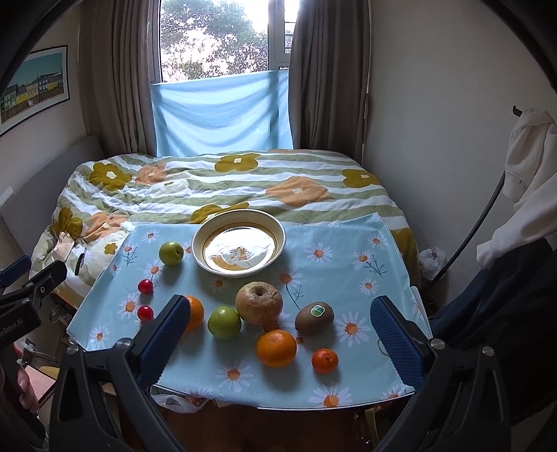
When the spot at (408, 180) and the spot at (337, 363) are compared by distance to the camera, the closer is the spot at (337, 363).
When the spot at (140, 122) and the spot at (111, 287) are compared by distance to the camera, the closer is the spot at (111, 287).
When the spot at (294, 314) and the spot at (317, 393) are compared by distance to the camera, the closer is the spot at (317, 393).
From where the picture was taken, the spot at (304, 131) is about 147.7 centimeters away.
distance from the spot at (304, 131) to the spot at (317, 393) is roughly 161.2 centimeters
